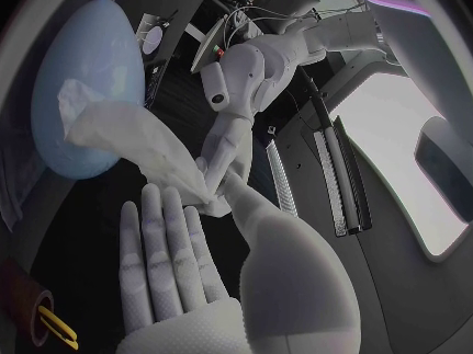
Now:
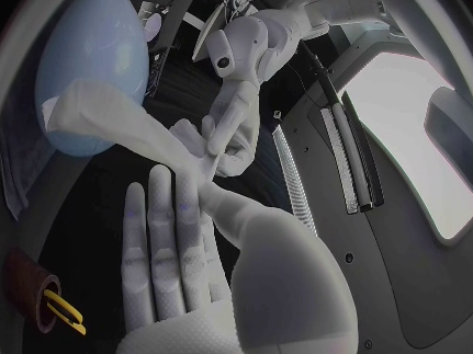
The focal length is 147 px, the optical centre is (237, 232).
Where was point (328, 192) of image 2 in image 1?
[319, 209]
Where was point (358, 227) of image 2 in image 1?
[347, 244]
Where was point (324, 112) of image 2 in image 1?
[316, 135]
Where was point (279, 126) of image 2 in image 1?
[272, 141]
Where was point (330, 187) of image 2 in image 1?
[321, 205]
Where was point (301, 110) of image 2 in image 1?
[295, 127]
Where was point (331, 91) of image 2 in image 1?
[325, 115]
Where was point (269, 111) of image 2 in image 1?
[264, 126]
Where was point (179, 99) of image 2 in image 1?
[176, 109]
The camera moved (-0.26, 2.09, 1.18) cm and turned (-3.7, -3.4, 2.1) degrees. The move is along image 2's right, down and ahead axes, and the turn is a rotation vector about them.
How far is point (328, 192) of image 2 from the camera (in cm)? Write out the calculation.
Match in image 1: (319, 209)
Lens distortion: too large to triangulate
Depth: about 152.9 cm
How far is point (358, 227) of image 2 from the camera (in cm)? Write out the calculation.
Match in image 1: (347, 244)
Lens distortion: too large to triangulate
Depth: about 115.1 cm
